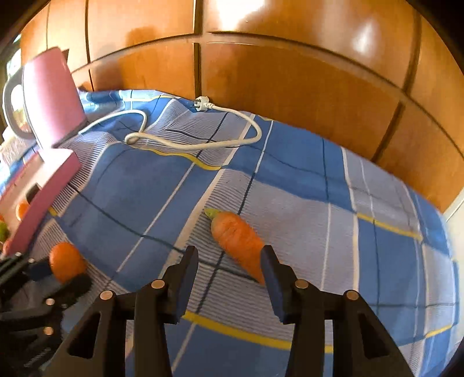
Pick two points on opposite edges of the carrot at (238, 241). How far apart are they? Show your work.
Physical size ≈ 2.8 cm
Endpoints: (227, 253), (252, 228)
Apparent size = sqrt((252 - 227)^2 + (253 - 228)^2) = 35 px
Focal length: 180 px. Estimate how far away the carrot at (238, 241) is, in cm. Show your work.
Depth = focal length * physical size / apparent size = 180 * 2.8 / 35 = 14.4 cm
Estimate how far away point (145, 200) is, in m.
0.173
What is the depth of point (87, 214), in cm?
15.5
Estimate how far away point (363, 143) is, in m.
0.258
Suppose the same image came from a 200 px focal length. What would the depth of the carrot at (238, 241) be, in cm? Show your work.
Depth = focal length * physical size / apparent size = 200 * 2.8 / 35 = 16.0 cm
